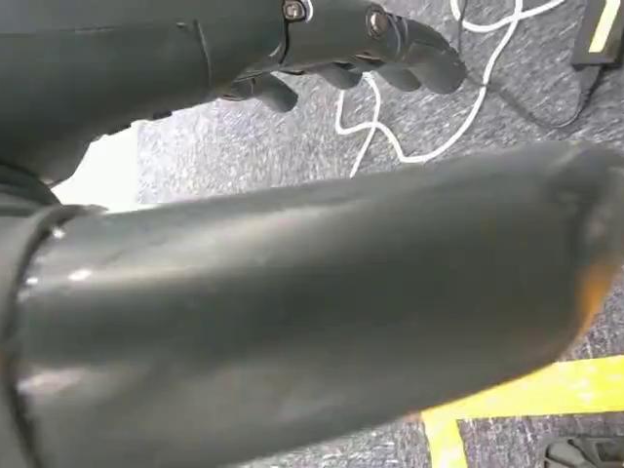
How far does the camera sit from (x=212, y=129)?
124.5 cm

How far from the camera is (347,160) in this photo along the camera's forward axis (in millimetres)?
825

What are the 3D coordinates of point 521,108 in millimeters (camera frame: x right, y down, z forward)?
(296, -177, 573)

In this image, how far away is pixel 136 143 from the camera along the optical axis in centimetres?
161.4

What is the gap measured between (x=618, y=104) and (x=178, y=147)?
1.188 metres

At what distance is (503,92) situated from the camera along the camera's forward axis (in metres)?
0.601

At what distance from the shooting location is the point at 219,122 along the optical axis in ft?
3.985

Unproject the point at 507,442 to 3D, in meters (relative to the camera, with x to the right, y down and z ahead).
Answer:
(0.245, 0.262, 0.503)

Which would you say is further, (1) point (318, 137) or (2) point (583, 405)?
(1) point (318, 137)

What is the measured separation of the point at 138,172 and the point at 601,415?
1.519 metres

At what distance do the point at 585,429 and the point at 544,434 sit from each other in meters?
0.047

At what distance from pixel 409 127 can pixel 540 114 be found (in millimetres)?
224

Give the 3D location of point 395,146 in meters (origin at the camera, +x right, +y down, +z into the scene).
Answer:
(0.149, -0.155, 0.741)

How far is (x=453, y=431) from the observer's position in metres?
0.561

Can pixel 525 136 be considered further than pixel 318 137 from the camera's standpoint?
No

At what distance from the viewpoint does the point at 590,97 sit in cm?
51.1

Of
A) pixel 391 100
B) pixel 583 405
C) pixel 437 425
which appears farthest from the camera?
pixel 391 100

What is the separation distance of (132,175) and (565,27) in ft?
4.750

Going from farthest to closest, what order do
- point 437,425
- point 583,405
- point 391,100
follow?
point 391,100, point 437,425, point 583,405

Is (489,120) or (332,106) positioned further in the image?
(332,106)

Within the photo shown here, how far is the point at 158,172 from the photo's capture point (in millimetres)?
1440

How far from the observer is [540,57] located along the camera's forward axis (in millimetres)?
573

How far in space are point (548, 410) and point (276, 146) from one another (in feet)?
2.516
